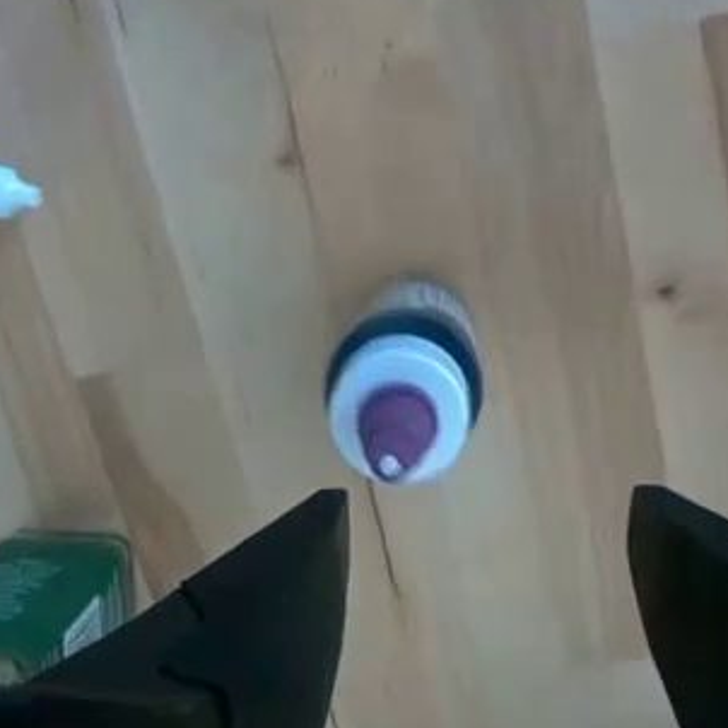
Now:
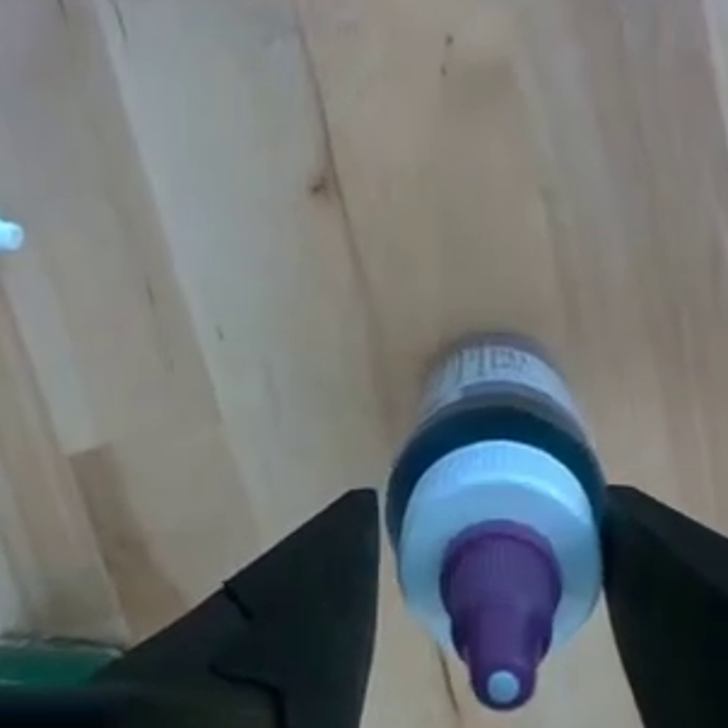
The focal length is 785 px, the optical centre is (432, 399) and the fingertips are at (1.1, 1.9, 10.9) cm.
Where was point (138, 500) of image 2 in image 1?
[133, 417]
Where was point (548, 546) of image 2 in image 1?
[433, 402]
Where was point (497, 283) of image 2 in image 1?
[425, 236]
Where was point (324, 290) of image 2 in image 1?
[287, 242]
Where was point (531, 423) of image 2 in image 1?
[439, 324]
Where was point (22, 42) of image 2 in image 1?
[41, 35]
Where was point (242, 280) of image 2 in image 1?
[221, 234]
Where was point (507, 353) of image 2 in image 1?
[430, 288]
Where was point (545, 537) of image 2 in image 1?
[432, 397]
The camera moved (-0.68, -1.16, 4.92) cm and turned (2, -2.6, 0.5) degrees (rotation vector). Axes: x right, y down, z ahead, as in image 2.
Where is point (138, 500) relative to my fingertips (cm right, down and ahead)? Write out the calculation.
Match in image 1: (133, 417)
Lens distortion: small
With the camera's turn undone = (133, 417) rotated by (-2, 2.6, -0.5) degrees = (173, 446)
Parallax in y = 446 - 500 = -54 px
Pixels from centre = 446 - 399 = 47 px
Depth = (focal length * move down - pixels from centre * move ahead) / parallax = (785 * (-1.16) - 47 * 4.92) / (-54) = (-910.6 - 231.24) / (-54) = -1141.84 / (-54) = 21.1 cm
Right of the camera = (x - centre x) * depth / focal length = (138 - 432) * 21.1 / 785 = -7.9 cm
Down from the camera = (y - centre y) * depth / focal length = (500 - 399) * 21.1 / 785 = 2.7 cm
From the fingertips = (right, down, depth) - fingertips = (-7.9, 2.7, 21.1) - (1.1, 1.9, 10.9) = (-9.0, 0.8, 10.2) cm
Between the fingers? no
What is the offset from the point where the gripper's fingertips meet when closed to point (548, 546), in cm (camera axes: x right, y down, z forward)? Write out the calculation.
Match in image 1: (433, 402)
Lens distortion: small
With the camera's turn undone = (433, 402) rotated by (-2, 2.6, -0.5) degrees = (469, 429)
Parallax in y = 429 - 546 = -117 px
Pixels from centre = 429 - 399 = 30 px
Depth = (focal length * move down - pixels from centre * move ahead) / parallax = (785 * (-1.16) - 30 * 4.92) / (-117) = (-910.6 - 147.6) / (-117) = -1058.2 / (-117) = 9.0 cm
Right of the camera = (x - centre x) * depth / focal length = (548 - 432) * 9.0 / 785 = 1.3 cm
Down from the camera = (y - centre y) * depth / focal length = (546 - 399) * 9.0 / 785 = 1.7 cm
From the fingertips = (right, down, depth) - fingertips = (1.3, 1.7, 9.0) - (1.1, 1.9, 10.9) = (0.2, -0.2, -1.9) cm
Between the fingers? yes
